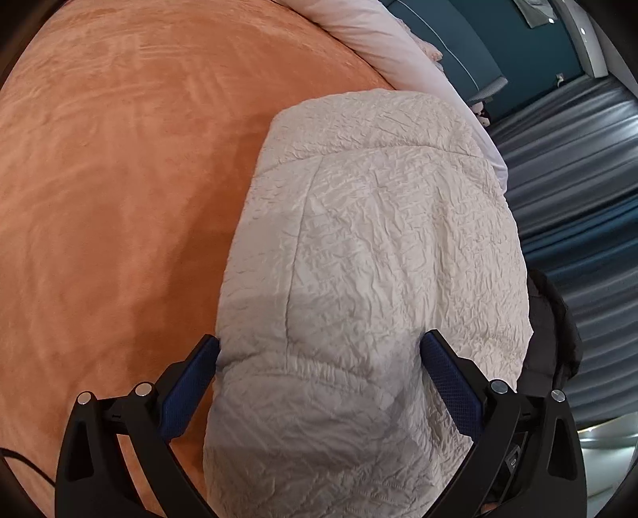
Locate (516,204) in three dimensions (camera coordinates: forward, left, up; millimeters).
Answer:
(1234, -1329, 428)

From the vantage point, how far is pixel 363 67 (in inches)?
20.01

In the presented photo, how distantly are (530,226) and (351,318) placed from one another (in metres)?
1.677

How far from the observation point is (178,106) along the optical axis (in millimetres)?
165

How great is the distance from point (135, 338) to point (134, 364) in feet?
0.052

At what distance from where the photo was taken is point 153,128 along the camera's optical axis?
14.7cm

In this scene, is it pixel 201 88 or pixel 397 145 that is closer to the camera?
pixel 397 145

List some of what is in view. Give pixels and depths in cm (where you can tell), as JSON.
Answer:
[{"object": "black garment", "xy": [554, 318]}, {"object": "orange bedspread", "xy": [119, 179], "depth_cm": 12.4}, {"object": "folded white puffer jacket", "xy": [379, 238], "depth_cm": 11.1}, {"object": "pale pink duvet", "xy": [379, 36]}]

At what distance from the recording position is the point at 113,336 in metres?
0.103

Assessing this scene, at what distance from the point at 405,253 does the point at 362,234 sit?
23 mm

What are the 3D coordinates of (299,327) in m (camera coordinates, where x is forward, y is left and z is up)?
(0.093, 0.008, -0.023)

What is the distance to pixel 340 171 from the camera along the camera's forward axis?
0.415 feet

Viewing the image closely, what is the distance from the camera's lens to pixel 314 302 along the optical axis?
0.097m

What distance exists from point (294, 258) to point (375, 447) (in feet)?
0.284

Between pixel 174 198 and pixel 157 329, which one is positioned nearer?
pixel 157 329

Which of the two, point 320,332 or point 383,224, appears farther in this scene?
point 383,224

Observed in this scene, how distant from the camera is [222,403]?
0.285 ft

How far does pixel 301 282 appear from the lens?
3.99 inches
